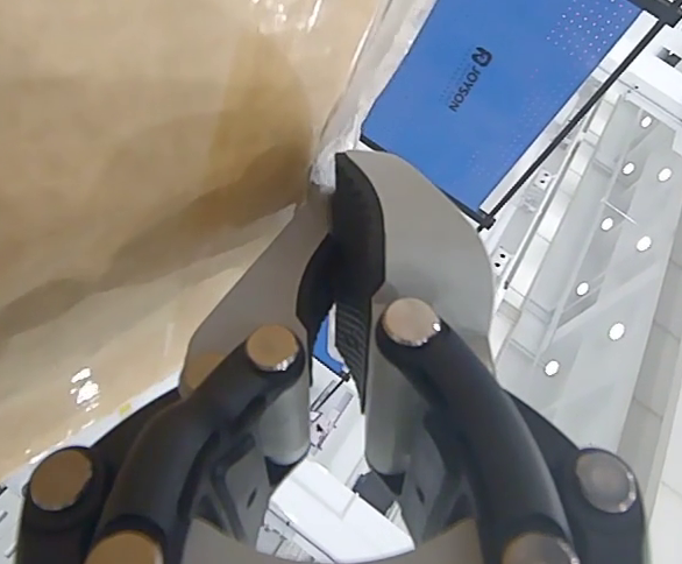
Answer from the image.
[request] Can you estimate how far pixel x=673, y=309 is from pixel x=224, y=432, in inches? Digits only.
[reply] 224.5
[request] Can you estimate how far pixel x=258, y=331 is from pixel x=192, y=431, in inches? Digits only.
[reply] 0.7
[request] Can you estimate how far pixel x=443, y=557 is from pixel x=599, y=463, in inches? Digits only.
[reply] 1.0
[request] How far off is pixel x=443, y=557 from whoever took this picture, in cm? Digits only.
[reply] 7.0
